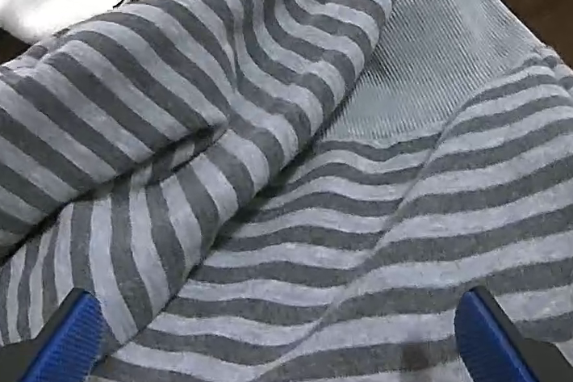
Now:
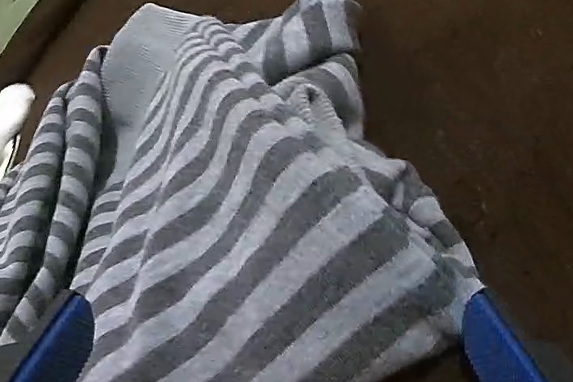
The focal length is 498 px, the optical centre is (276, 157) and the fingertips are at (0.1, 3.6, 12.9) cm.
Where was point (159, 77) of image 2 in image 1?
[462, 65]
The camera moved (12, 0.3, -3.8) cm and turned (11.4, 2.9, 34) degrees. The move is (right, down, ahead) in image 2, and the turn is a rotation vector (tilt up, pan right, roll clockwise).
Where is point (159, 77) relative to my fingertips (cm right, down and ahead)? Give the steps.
Same point in image 1: (462, 65)
Lens distortion: large, but it has little effect on this depth
With the camera's turn undone = (462, 65) rotated by (-11.4, -2.9, -34) degrees = (378, 84)
Shift in x = 378 − 159 = 219 px
Pixels from centre = 378 − 276 = 102 px
Depth = (focal length × move right − pixels from centre × move ahead) ÷ shift = (498 × 12 − 102 × (-3.8)) ÷ 219 = (5976 − (-387.6)) ÷ 219 = 6363.6 ÷ 219 = 29.1 cm
Right of the camera ≈ -7.0 cm
Down from the camera ≈ -4.8 cm
Offset = (right, down, depth) − fingertips = (-7.0, -4.8, 29.1) − (0.1, 3.6, 12.9) = (-7.1, -8.4, 16.2) cm
Between the fingers? no
